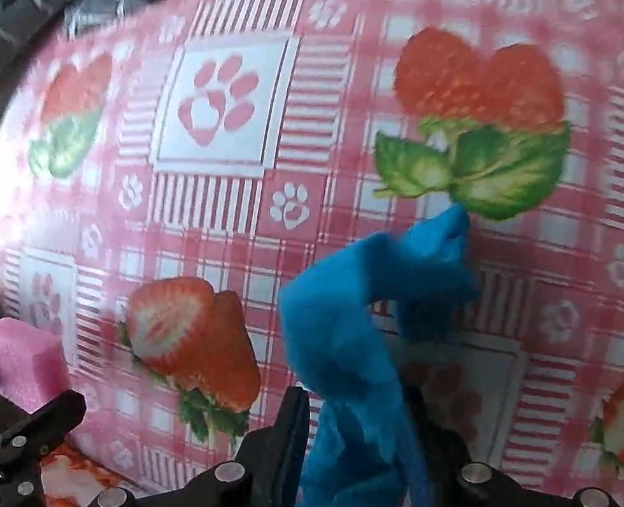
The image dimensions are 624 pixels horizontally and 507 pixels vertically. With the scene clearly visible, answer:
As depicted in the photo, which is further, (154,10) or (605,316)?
(154,10)

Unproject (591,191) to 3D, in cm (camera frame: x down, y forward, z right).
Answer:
(-2.9, 13.2, 11.4)

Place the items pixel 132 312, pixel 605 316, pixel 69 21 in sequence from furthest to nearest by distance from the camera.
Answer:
pixel 69 21 > pixel 132 312 > pixel 605 316

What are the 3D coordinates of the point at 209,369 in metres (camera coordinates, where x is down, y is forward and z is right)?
(0.054, 0.178, -0.050)

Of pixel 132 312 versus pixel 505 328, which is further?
pixel 132 312

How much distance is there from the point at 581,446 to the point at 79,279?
279mm

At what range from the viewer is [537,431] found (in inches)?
5.35

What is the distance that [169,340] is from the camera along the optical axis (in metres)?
0.18

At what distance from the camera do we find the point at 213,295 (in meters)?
0.18

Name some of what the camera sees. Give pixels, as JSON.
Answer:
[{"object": "crumpled blue cloth", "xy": [353, 371]}]

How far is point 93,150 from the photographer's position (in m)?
0.20

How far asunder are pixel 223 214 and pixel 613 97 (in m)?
0.19

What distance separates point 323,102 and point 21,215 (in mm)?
224

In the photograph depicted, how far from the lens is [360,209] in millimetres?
159

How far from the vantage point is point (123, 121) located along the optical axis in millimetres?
195

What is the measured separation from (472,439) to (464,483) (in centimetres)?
9.6

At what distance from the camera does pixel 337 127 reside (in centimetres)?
16.2

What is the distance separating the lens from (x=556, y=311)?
136 millimetres
